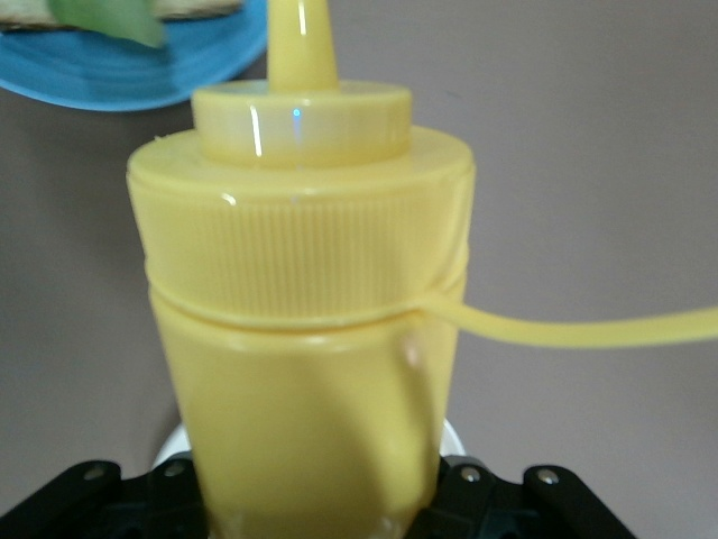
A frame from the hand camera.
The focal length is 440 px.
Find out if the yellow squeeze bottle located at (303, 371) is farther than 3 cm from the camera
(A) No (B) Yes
(B) Yes
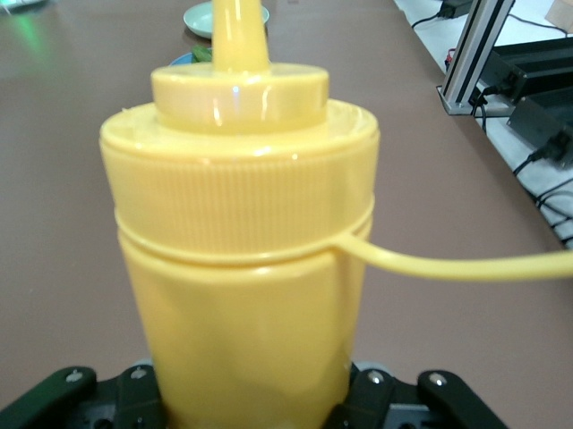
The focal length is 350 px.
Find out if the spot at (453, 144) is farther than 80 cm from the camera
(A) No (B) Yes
(A) No
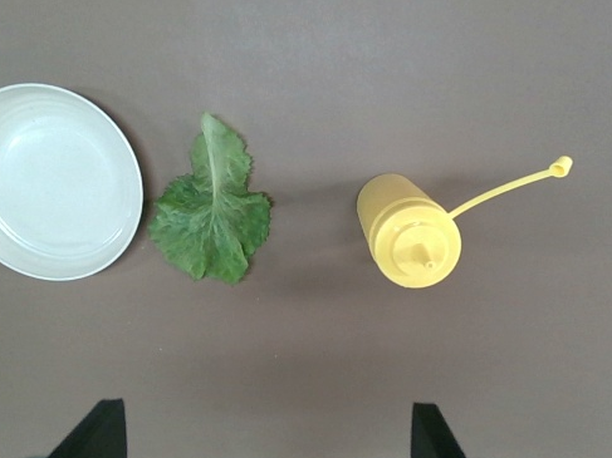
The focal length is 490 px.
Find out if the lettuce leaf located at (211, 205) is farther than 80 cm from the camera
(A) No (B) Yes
(A) No
